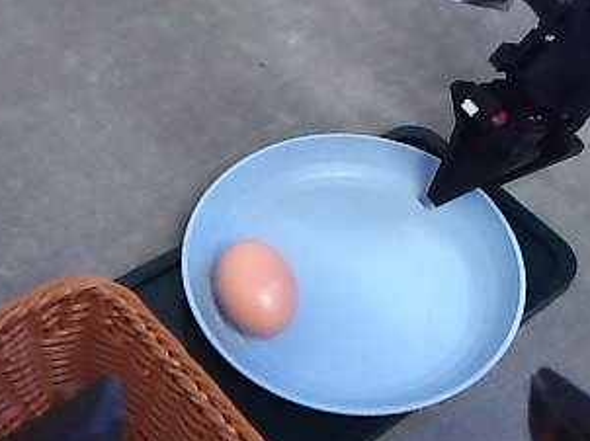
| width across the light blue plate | 20.8 centimetres |
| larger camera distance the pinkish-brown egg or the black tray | The black tray |
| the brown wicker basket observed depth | 42.8 centimetres |
